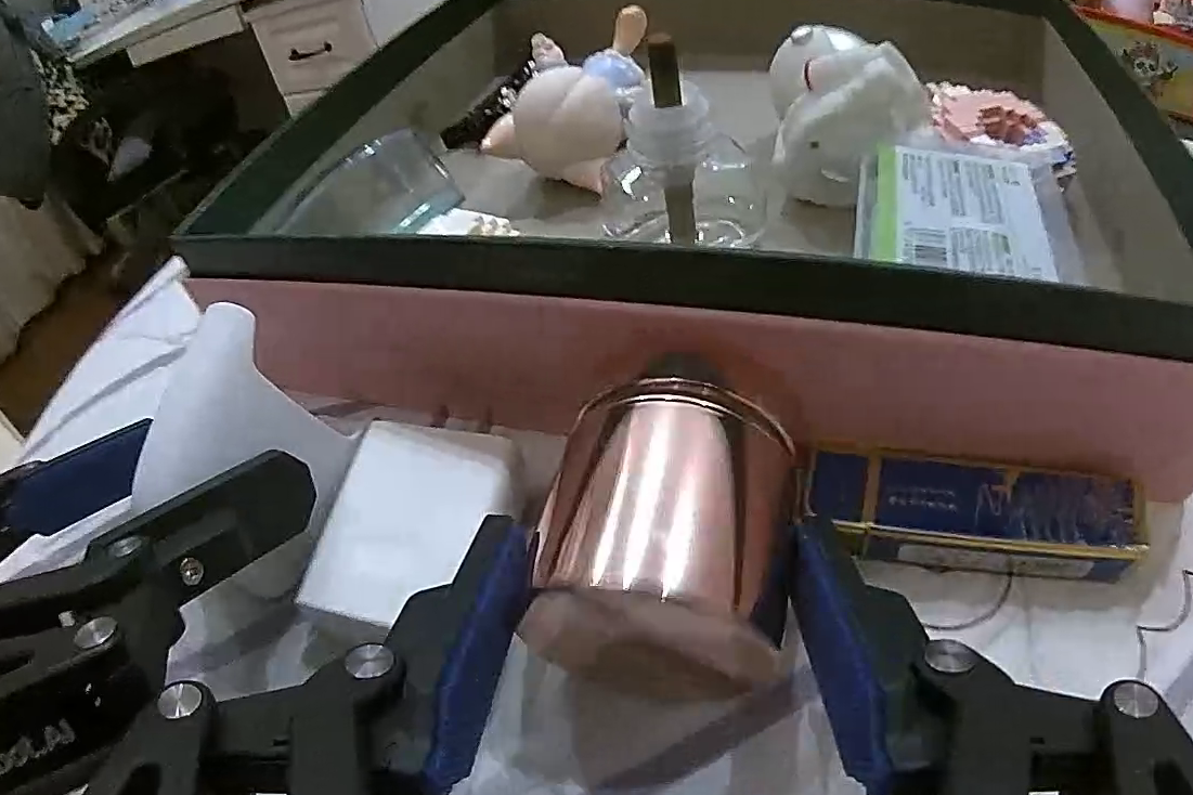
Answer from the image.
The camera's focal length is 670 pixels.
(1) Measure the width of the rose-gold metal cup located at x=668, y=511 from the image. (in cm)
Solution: 4.2
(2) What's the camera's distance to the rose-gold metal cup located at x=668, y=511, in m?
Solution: 0.105
